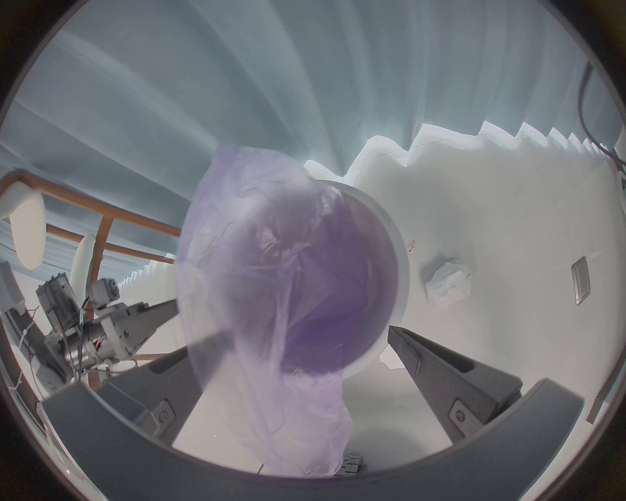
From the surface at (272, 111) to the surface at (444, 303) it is 0.541 m.
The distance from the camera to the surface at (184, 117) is 0.208 m.
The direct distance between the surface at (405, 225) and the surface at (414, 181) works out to 0.127 m.
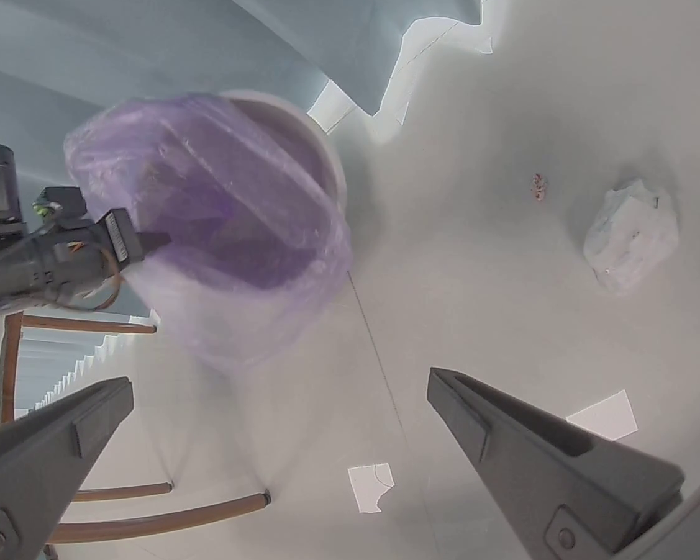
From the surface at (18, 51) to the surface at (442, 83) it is 0.552 m.
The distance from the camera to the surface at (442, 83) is 0.418 m.
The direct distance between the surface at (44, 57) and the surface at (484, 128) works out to 0.544 m.
